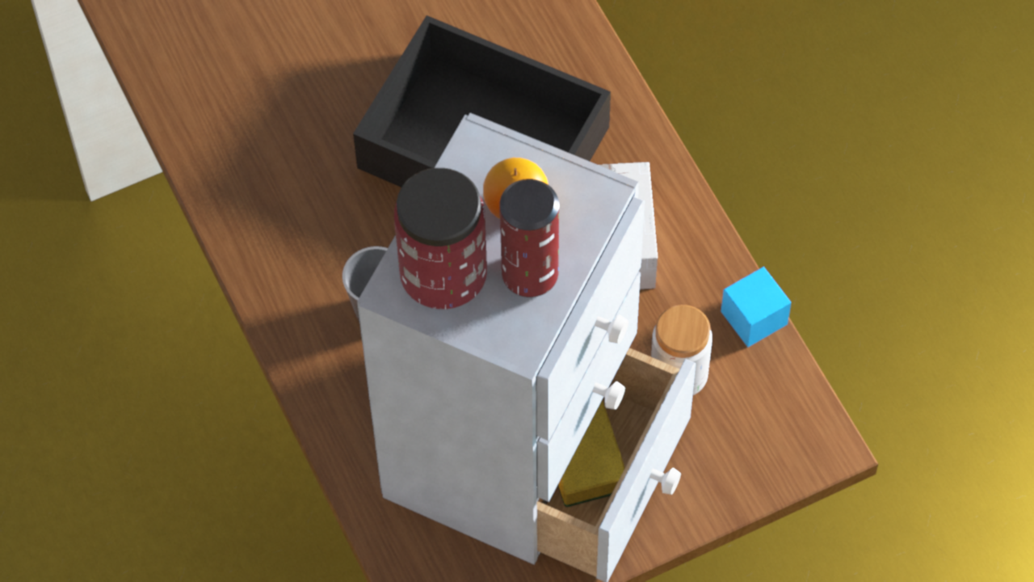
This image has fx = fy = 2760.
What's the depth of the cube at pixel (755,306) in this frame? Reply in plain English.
Along the camera's viewing axis, the cube at pixel (755,306) is 2.99 metres out.
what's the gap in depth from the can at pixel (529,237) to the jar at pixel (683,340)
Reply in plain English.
The depth of the jar at pixel (683,340) exceeds that of the can at pixel (529,237) by 0.44 metres.
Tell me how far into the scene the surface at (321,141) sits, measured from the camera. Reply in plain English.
In this image, the depth of the surface at (321,141) is roughly 3.16 metres.
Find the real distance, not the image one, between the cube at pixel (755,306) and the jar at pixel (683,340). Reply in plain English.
The real-world distance between the cube at pixel (755,306) and the jar at pixel (683,340) is approximately 0.12 metres.
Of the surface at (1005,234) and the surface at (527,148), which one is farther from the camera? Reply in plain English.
Of the surface at (527,148) and the surface at (1005,234), the one farther from the camera is the surface at (1005,234).
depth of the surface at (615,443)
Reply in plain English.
The photo places the surface at (615,443) at a depth of 2.92 metres.
